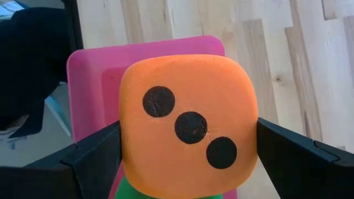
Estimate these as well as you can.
Query: How much should the claw move across and up or down to aim at the orange die at column 189, row 125?
Result: Left by 0.004 metres and up by 0.010 metres
